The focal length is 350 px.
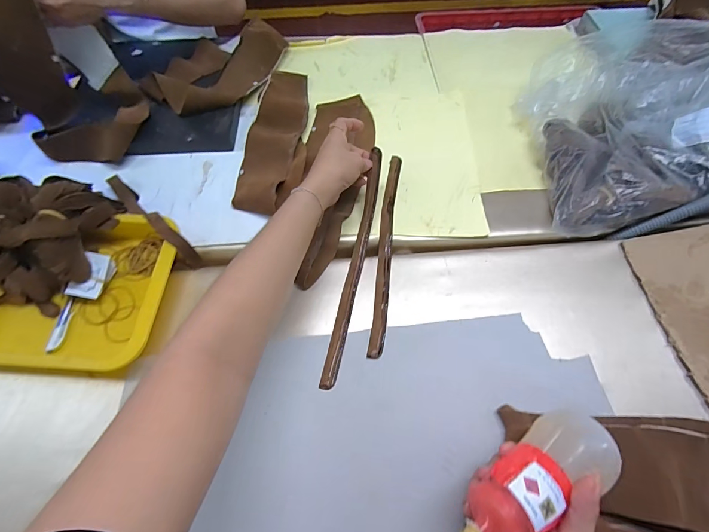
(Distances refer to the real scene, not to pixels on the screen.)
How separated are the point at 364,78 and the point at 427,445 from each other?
63.0cm

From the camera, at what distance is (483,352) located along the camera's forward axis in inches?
16.10

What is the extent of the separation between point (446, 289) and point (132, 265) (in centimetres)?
41.8

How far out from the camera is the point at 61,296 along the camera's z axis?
1.468 feet

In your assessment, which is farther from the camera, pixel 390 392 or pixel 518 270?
pixel 518 270

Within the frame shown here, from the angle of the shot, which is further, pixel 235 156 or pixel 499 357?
pixel 235 156

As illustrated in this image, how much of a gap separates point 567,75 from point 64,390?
84.9 cm

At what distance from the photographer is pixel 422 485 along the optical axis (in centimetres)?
35.5

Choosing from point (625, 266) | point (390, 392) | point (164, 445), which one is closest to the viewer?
point (164, 445)

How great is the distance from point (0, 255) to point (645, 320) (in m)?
0.776

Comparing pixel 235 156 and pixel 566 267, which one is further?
pixel 235 156

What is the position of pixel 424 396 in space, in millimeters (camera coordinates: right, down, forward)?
(79, 146, 394)

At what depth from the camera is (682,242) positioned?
0.463m

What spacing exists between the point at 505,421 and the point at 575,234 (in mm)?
273

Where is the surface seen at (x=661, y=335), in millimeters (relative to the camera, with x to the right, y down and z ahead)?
(366, 83, 419)

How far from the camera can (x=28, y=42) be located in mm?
439

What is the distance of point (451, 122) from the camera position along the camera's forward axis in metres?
0.605

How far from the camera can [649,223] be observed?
0.473 meters

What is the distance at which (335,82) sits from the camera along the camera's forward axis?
666 mm

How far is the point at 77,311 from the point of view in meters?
0.443

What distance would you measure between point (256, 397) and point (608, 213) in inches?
19.41

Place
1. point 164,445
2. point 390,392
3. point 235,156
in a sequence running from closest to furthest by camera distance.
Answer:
point 164,445
point 390,392
point 235,156

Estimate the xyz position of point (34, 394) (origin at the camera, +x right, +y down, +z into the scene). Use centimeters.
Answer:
(-36.4, 14.6, 40.0)
